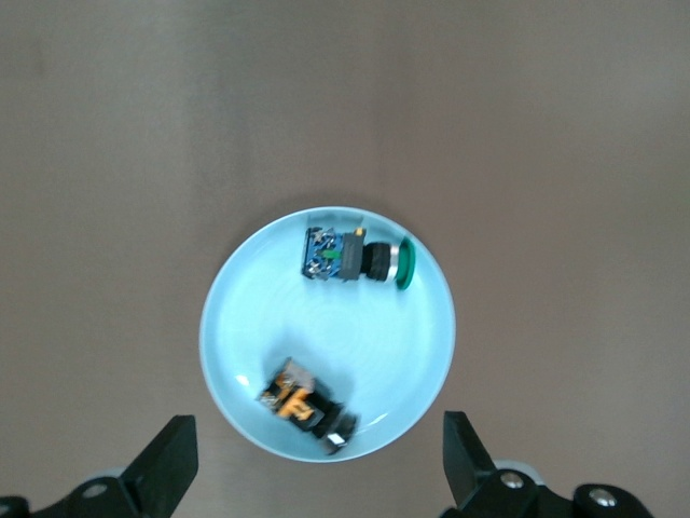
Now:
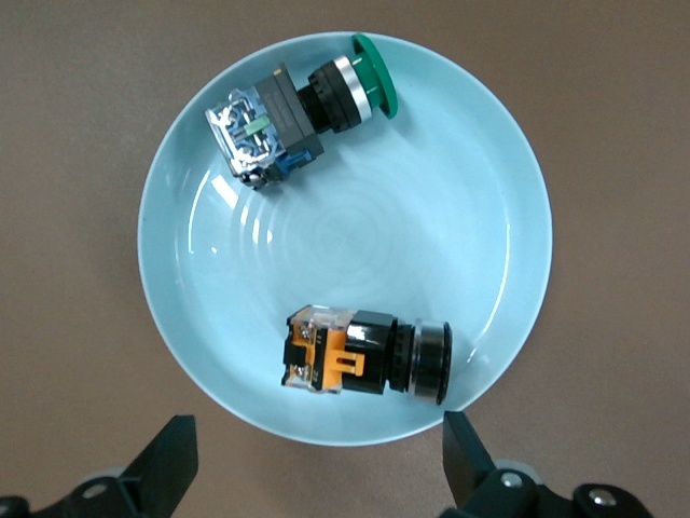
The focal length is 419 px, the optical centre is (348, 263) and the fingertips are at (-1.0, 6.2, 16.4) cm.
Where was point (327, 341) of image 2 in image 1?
[296, 392]
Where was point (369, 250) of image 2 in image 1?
[340, 345]
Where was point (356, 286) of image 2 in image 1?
[320, 360]
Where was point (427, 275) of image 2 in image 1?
[361, 377]
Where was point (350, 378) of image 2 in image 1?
[294, 417]
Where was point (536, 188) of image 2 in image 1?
[442, 368]
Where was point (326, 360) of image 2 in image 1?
[288, 402]
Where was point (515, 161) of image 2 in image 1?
[441, 346]
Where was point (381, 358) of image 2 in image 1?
[319, 418]
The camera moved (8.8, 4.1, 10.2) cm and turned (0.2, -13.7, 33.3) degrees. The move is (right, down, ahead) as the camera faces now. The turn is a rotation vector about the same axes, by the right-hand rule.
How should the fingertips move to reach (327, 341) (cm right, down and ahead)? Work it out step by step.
Same point in image 1: (296, 392)
Lens distortion: small
Without the rotation = (296, 392) rotated by (-0.2, 13.7, -33.3) degrees = (473, 375)
Shift in x = 473 - 327 = 146 px
Pixels from centre = 473 - 348 = 125 px
Depth = (focal length × move right - pixels from centre × move ahead) / shift = (419 × 8.8 - 125 × 10.2) / 146 = (3687.2 - 1275) / 146 = 2412.2 / 146 = 16.5 cm
Right of the camera = (x - centre x) × depth / focal length = (327 - 348) × 16.5 / 419 = -0.8 cm
Down from the camera = (y - centre y) × depth / focal length = (341 - 263) × 16.5 / 419 = 3.1 cm
Offset = (right, down, depth) - fingertips = (-0.8, 3.1, 16.5) - (-1.0, 6.2, 16.4) = (0.2, -3.1, 0.1) cm
Between the fingers? no
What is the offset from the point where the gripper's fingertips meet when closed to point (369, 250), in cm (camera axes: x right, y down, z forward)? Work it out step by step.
Same point in image 1: (340, 345)
Lens distortion: small
Without the rotation = (340, 345) rotated by (-0.2, 13.7, -33.3) degrees = (485, 311)
Shift in x = 485 - 369 = 116 px
Pixels from centre = 485 - 348 = 137 px
Depth = (focal length × move right - pixels from centre × move ahead) / shift = (419 × 8.8 - 137 × 10.2) / 116 = (3687.2 - 1397.4) / 116 = 2289.8 / 116 = 19.7 cm
Right of the camera = (x - centre x) × depth / focal length = (369 - 348) × 19.7 / 419 = 1.0 cm
Down from the camera = (y - centre y) × depth / focal length = (250 - 263) × 19.7 / 419 = -0.6 cm
Offset = (right, down, depth) - fingertips = (1.0, -0.6, 19.7) - (-1.0, 6.2, 16.4) = (2.0, -6.8, 3.3) cm
Between the fingers? no
